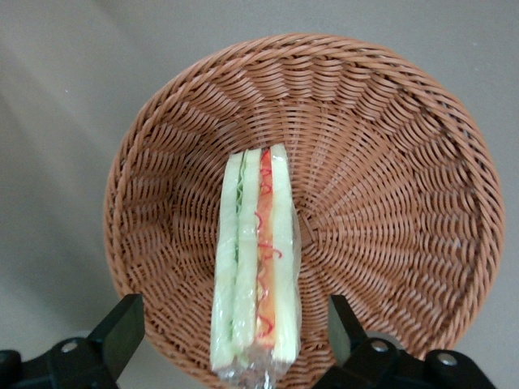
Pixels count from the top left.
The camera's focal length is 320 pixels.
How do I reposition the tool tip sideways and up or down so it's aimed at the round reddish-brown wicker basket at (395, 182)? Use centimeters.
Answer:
Right 12.4 centimeters, then up 4.9 centimeters.
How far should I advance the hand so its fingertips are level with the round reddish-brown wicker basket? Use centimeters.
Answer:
~10.6 centimeters.
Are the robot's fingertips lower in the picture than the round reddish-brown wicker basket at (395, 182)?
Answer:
Yes.
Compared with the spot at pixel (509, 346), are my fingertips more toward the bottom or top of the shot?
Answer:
Top.
